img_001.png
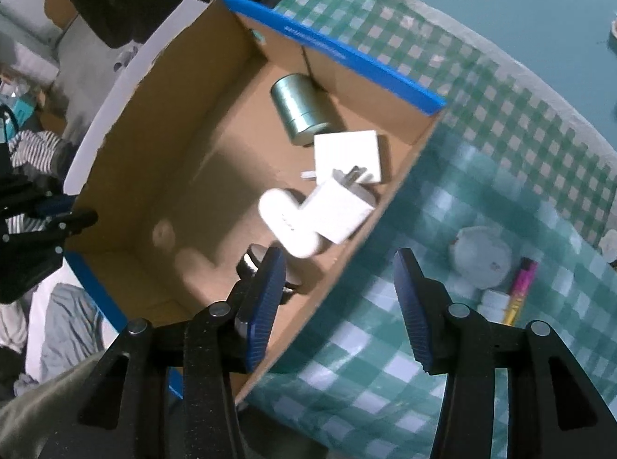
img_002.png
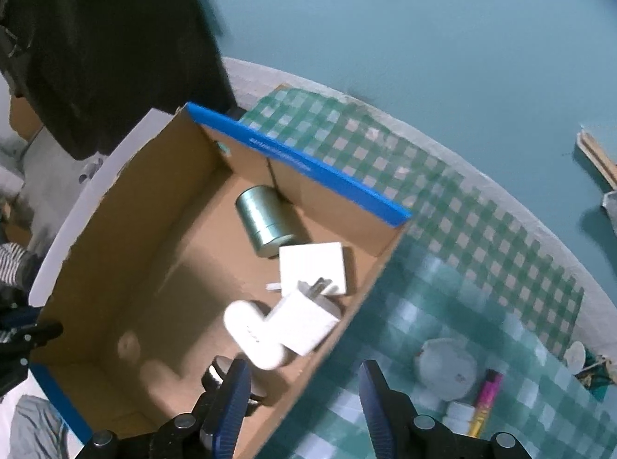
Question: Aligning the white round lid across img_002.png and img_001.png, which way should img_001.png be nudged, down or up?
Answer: down

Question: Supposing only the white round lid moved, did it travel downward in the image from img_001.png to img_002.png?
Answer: yes

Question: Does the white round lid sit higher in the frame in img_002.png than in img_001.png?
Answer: no

